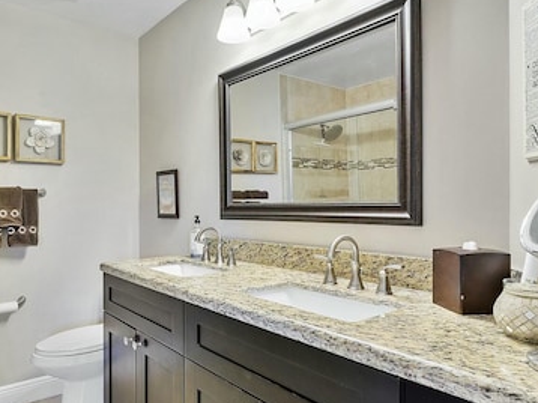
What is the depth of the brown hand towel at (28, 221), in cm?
252.0
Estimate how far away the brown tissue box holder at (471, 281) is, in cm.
106.9
